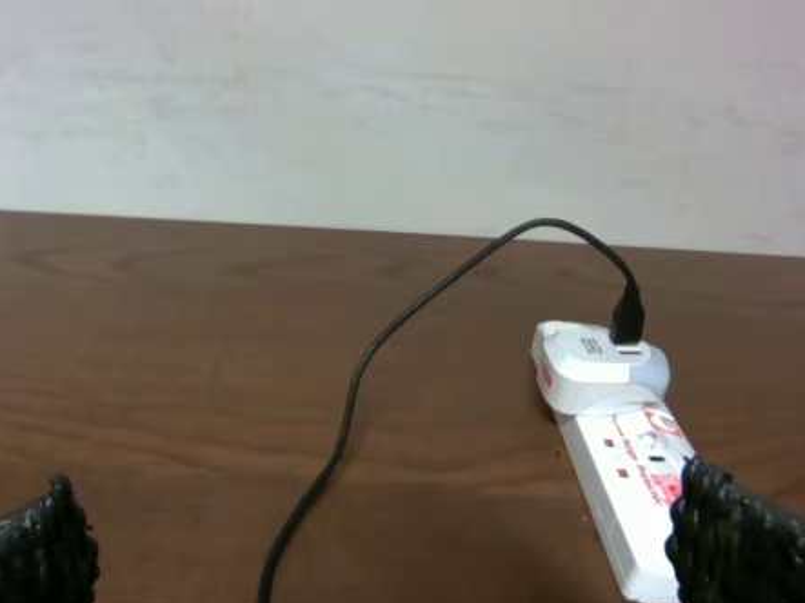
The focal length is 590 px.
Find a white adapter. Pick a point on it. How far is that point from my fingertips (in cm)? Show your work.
Where the fingertips would meet: pixel (367, 540), depth ≈ 9.5 cm
White adapter: pixel (602, 380), depth ≈ 33.1 cm
Ahead = object depth - fingertip depth = 33.1 - 9.5 = 23.6 cm
Right of the fingertips ≈ 13.2 cm
Down from the fingertips ≈ -0.3 cm
Total distance = sqrt(ahead^2 + right^2 + down^2) = sqrt(23.6^2 + 13.2^2 + (-0.3)^2) = 27.0 cm
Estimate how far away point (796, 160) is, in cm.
56.2
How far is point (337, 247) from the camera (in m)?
0.578
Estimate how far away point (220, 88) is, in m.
0.543
